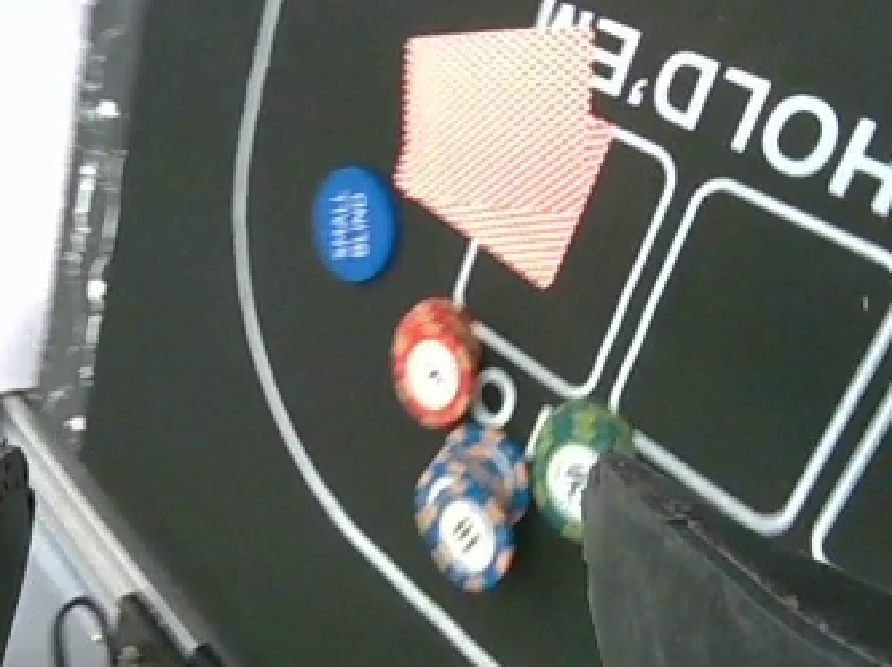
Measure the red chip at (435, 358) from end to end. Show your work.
Physical size ≈ 5.0 cm
Edges: (435, 298), (435, 427)
Size in the image = 427 - 298 = 129 px
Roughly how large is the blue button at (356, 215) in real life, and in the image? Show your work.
Physical size ≈ 4.9 cm
Edges: (356, 167), (356, 282)
Size in the image = 282 - 167 = 115 px
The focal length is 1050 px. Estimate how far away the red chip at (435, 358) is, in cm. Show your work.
Depth = focal length * physical size / size in the image = 1050 * 5.0 / 129 = 40.7 cm
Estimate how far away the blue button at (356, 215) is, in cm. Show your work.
Depth = focal length * physical size / size in the image = 1050 * 4.9 / 115 = 44.7 cm
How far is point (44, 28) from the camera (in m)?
0.658
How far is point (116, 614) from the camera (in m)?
0.694
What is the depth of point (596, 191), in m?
0.359
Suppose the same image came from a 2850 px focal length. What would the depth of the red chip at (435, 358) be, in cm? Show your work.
Depth = focal length * physical size / size in the image = 2850 * 5.0 / 129 = 110.5 cm
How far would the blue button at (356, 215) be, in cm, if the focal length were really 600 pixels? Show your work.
Depth = focal length * physical size / size in the image = 600 * 4.9 / 115 = 25.6 cm
